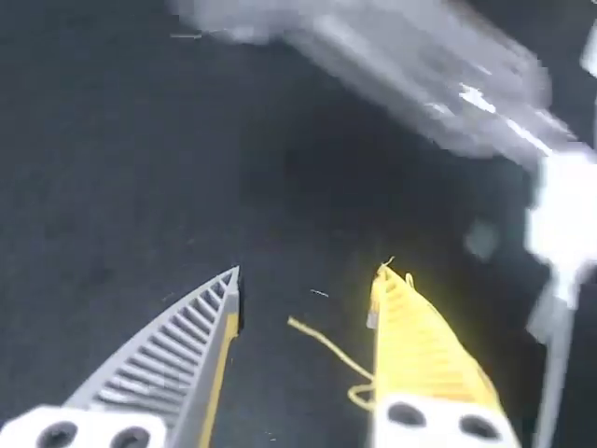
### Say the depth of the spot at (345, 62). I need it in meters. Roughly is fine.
0.18 m

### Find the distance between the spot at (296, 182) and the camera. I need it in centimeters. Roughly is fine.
19 cm

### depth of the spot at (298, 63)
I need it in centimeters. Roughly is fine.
19 cm

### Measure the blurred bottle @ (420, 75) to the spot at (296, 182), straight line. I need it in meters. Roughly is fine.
0.07 m

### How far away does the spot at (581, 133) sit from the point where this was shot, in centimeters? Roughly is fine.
17 cm

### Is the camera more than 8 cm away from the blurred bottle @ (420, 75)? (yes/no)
Yes

